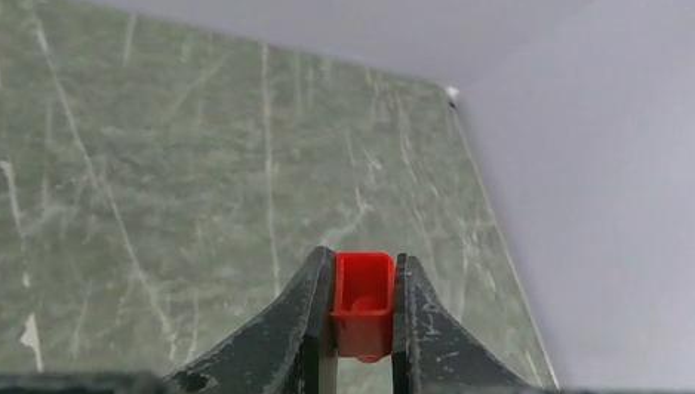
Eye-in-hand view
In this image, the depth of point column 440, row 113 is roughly 90.1cm.
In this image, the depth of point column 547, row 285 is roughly 87.7cm.
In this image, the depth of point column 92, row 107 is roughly 53.4cm.
